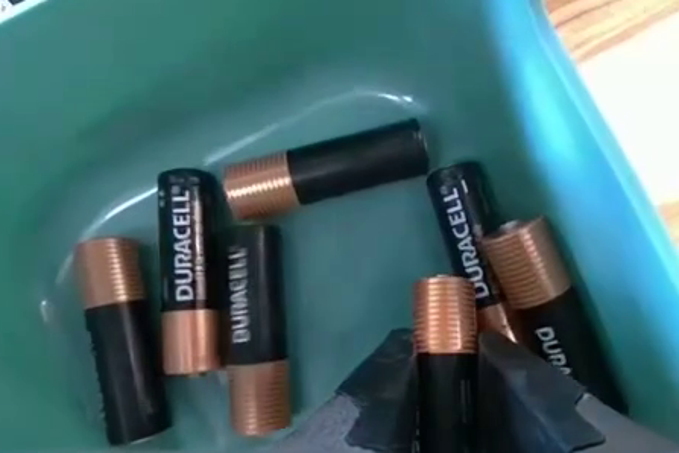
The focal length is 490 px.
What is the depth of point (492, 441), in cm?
8.6
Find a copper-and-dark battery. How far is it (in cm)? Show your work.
Position in the image: (107, 256)
Edge pixels: (103, 239), (141, 439)
Apparent size = √((141 − 103)² + (439 − 239)²) = 204 px
Actual size ≈ 4.8 cm
Depth = focal length × actual size / apparent size = 490 × 4.8 / 204 = 11.5 cm
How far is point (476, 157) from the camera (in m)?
0.12
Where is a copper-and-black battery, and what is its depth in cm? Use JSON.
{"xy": [559, 333], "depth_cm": 10.5}
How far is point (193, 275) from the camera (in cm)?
11.2
